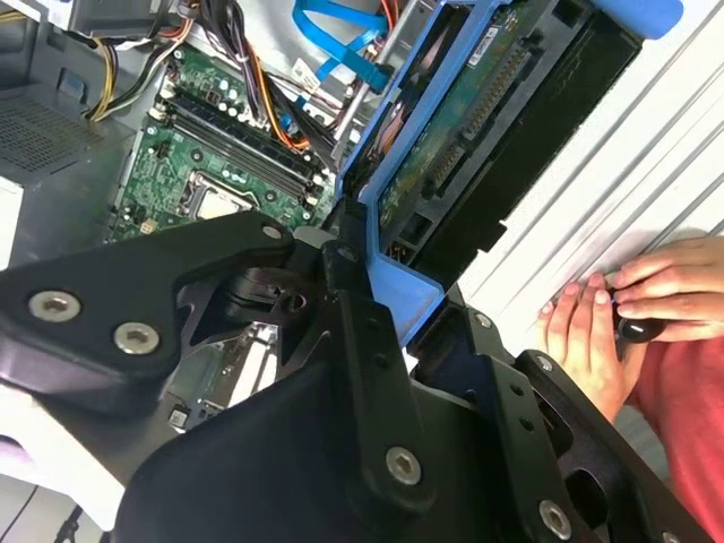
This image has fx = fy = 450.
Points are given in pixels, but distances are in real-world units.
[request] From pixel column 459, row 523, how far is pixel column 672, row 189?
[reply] around 18.4 inches
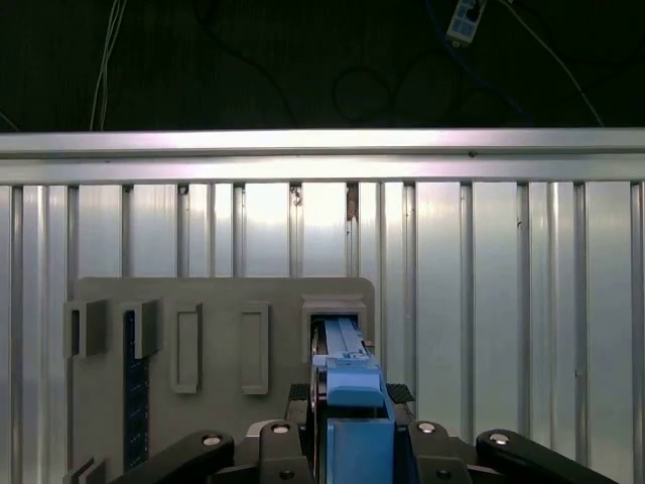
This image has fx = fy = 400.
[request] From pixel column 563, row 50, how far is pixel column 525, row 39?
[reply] around 4.5 inches
